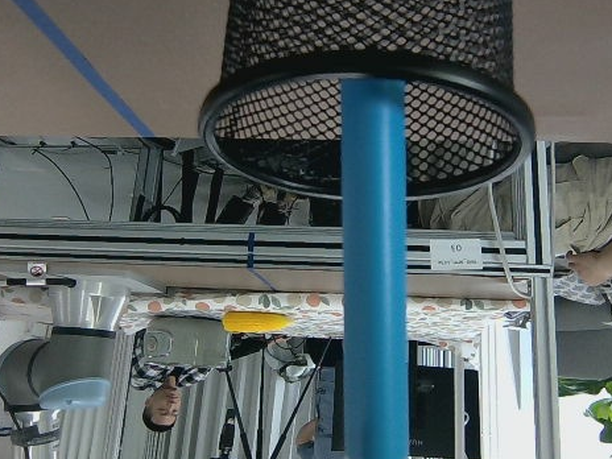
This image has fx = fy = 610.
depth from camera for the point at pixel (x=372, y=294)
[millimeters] 107 mm
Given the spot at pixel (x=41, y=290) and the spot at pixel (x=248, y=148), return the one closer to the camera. the spot at pixel (x=248, y=148)
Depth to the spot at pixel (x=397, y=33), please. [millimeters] 99 mm
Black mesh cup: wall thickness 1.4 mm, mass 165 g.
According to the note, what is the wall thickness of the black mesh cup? 1.4 mm
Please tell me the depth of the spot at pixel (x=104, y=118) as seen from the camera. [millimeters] 466 mm
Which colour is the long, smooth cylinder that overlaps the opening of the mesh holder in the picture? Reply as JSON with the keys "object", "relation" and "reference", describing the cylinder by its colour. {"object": "blue cylinder", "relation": "overlapping the opening of", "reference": "mesh holder"}
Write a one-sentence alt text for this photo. An upside-down view of a workshop with a black mesh cup and a blue cylinder in the foreground.
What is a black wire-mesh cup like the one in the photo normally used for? Holding pens and pencils
